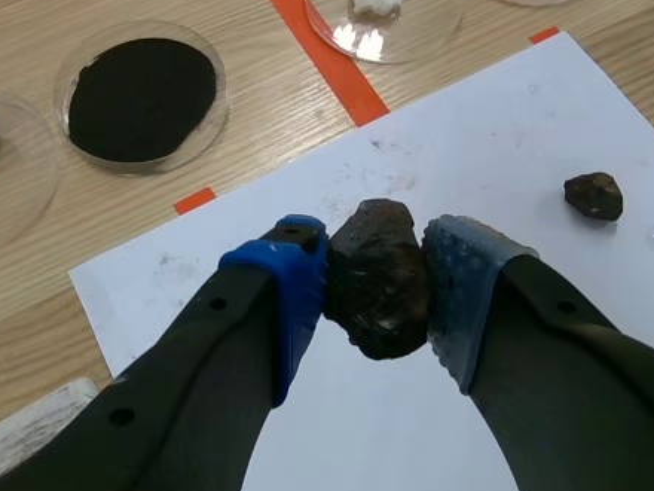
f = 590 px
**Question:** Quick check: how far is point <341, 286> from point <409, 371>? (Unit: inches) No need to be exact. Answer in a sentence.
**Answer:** The real-world distance between point <341, 286> and point <409, 371> is approximately 5 in.

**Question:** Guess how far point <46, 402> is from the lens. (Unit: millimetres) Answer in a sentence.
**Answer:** Point <46, 402> lies at roughly 231 mm from the camera.

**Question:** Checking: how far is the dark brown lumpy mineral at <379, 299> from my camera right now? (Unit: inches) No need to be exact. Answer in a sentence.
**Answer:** In this image, the depth of the dark brown lumpy mineral at <379, 299> is roughly 5 in.

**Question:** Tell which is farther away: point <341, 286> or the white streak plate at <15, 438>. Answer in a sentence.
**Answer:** As for point <341, 286> and the white streak plate at <15, 438>, the farther away is the white streak plate at <15, 438>.

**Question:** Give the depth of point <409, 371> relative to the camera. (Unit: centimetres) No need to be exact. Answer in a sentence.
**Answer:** The distance from the camera to point <409, 371> is 25 cm.

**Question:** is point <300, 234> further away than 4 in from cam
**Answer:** Yes

